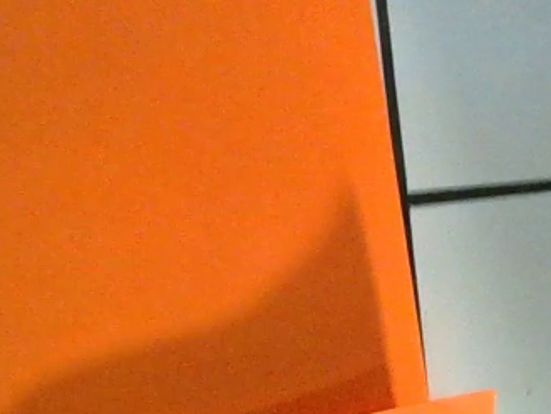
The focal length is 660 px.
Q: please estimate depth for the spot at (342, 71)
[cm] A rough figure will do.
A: 16
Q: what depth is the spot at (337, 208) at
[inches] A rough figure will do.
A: 6
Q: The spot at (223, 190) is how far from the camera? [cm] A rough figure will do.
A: 14
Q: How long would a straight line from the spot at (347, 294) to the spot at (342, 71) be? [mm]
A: 52
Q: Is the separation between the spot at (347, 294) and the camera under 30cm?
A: Yes.
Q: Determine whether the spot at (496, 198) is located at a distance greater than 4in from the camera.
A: Yes.
